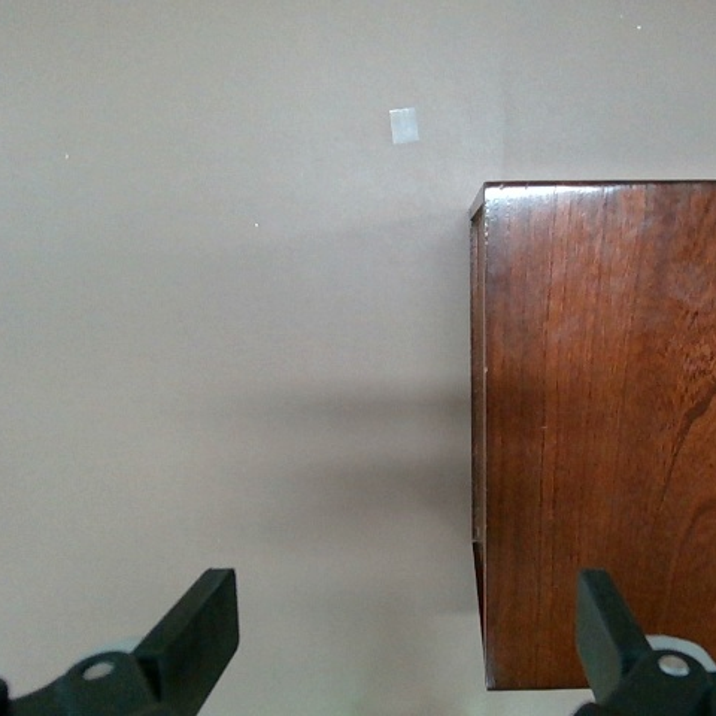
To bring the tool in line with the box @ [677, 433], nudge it right.
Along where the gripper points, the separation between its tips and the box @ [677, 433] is 20 cm.
